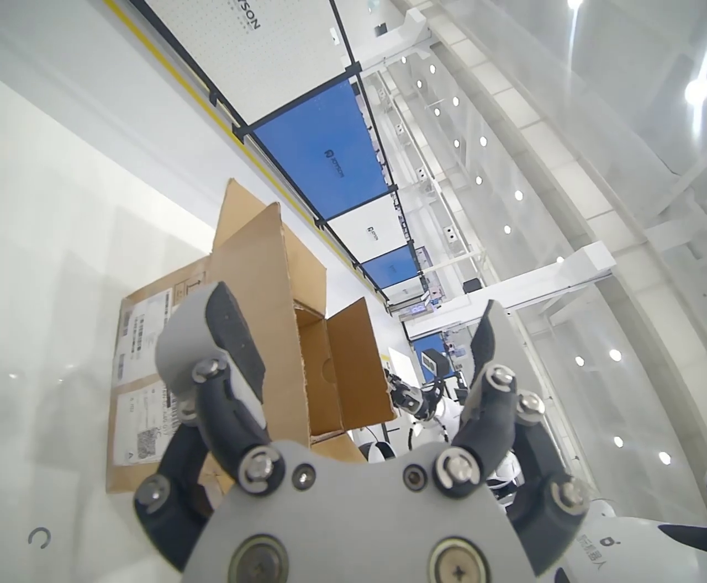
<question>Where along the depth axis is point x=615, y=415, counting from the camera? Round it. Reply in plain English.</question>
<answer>Relative to the camera, point x=615, y=415 sits at a depth of 4.9 m.</answer>
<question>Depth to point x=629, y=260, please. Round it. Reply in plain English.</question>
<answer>Along the camera's viewing axis, point x=629, y=260 is 4.3 m out.</answer>
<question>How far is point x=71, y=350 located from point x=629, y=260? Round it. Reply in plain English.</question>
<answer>A string stretched from point x=71, y=350 to point x=629, y=260 would measure 6.4 m.</answer>
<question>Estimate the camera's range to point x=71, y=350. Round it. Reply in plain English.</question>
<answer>The camera is separated from point x=71, y=350 by 0.3 m.</answer>
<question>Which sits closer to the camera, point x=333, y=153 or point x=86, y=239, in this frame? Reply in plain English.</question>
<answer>Comparing how far point x=333, y=153 and point x=86, y=239 are from the camera, the nearer is point x=86, y=239.</answer>
